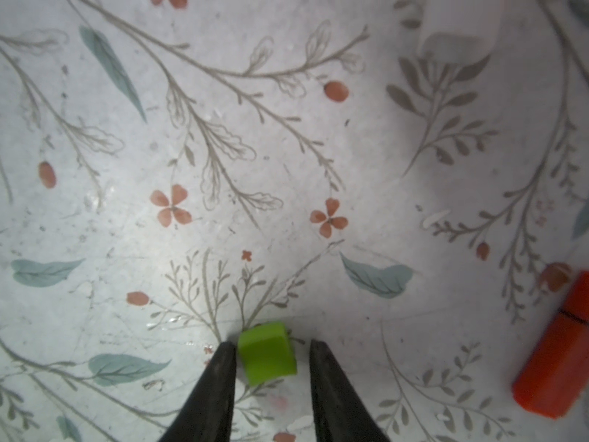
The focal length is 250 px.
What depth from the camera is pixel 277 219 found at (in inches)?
3.43

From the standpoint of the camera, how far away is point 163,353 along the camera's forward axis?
0.308ft

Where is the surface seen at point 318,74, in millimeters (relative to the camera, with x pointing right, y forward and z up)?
(7, 78, 43)

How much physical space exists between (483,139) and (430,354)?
0.256 feet

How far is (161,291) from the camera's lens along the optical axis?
8.8 centimetres

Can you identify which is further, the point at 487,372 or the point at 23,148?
the point at 487,372

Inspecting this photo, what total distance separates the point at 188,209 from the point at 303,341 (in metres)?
0.065

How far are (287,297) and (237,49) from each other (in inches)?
3.16

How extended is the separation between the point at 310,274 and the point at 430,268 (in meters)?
0.045

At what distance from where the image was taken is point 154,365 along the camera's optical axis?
0.095 meters

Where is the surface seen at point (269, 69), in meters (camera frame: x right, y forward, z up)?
(-0.008, 0.076, 0.045)

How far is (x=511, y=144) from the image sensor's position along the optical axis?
9.0cm

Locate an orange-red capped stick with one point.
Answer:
(572, 348)

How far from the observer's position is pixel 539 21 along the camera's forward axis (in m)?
0.082

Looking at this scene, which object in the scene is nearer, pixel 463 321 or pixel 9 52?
pixel 9 52

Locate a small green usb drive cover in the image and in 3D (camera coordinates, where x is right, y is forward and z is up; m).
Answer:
[266,357], at (-0.010, 0.089, -0.046)

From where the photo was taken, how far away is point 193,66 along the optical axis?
7.4 centimetres

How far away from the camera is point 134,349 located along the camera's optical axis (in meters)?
0.092
